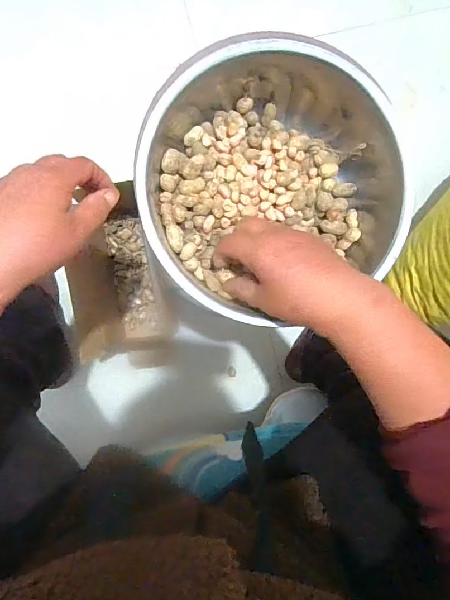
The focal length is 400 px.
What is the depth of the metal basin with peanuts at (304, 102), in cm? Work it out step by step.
Opposite edges: (273, 32), (273, 328)
Physical size ≈ 30.5 cm
Apparent size = 328 − 32 = 296 px
Depth = focal length × physical size / apparent size = 400 × 30.5 / 296 = 41.2 cm
